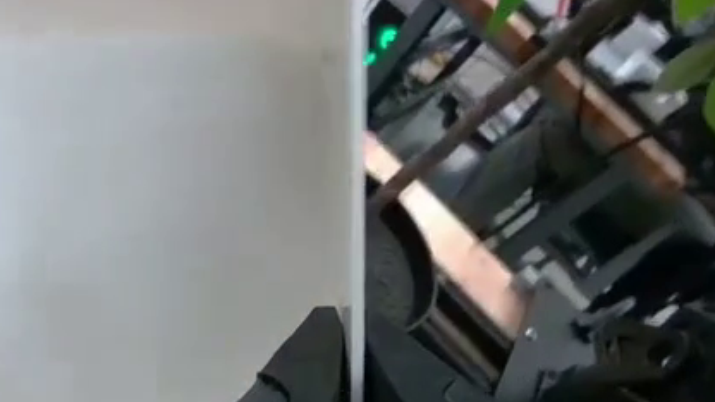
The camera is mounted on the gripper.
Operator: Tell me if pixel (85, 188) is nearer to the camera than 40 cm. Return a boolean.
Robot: true
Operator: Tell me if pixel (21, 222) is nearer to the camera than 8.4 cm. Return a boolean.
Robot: false
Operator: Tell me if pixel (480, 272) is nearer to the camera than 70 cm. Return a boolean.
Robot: true
